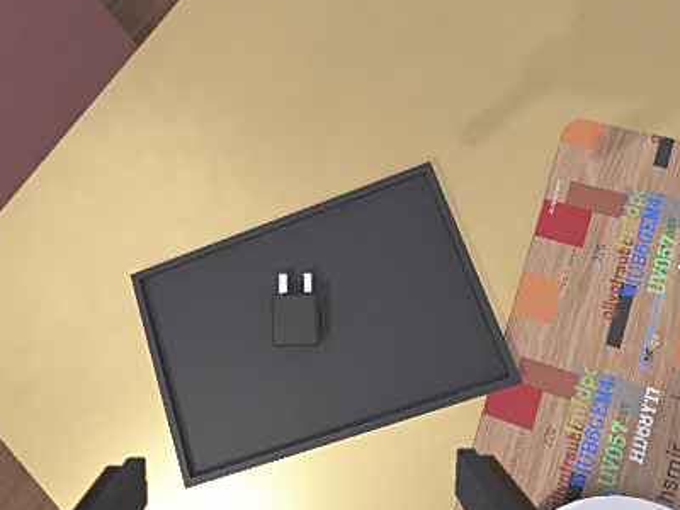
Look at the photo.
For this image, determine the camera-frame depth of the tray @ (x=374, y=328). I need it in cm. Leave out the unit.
34.1
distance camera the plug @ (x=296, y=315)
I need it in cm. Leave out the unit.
33.0
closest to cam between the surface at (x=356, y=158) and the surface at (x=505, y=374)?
surface at (x=505, y=374)
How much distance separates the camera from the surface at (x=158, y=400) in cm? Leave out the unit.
34.9
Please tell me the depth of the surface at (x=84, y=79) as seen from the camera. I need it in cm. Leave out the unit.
102.3
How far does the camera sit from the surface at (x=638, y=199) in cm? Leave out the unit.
34.8
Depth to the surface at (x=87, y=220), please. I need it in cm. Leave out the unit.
38.7
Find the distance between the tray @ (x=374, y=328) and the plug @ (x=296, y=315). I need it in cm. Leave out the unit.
6.9
